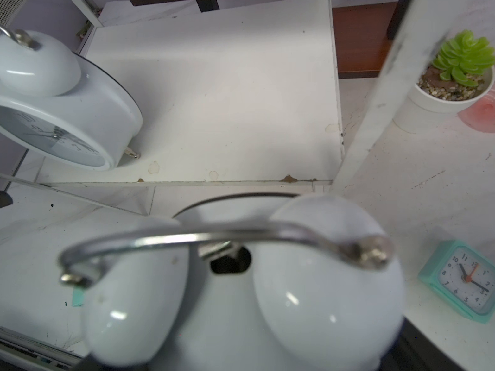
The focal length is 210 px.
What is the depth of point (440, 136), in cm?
32.4
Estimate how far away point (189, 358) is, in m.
0.06
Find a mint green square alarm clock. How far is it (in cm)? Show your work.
Location: (458, 273)
Edges: (448, 303), (483, 256)
Apparent size = √((483 - 448)² + (303 - 256)²) = 59 px
Physical size ≈ 6.5 cm
Depth = focal length × physical size / apparent size = 210 × 6.5 / 59 = 23.1 cm
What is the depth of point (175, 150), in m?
0.20
